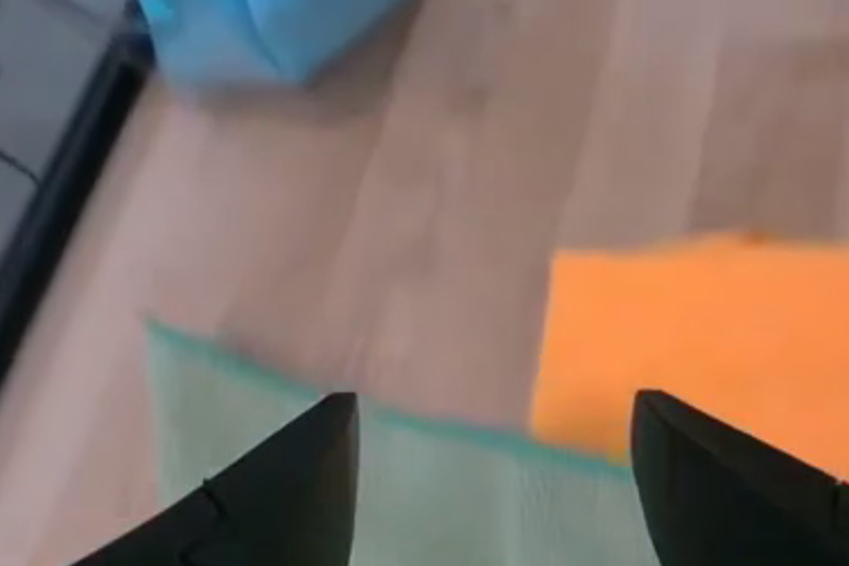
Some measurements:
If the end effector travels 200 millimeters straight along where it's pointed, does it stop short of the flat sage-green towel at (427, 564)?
No
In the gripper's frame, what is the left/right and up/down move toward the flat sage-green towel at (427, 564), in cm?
1.2 left; 11.4 down
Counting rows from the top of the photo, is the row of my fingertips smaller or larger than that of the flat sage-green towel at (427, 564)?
Smaller
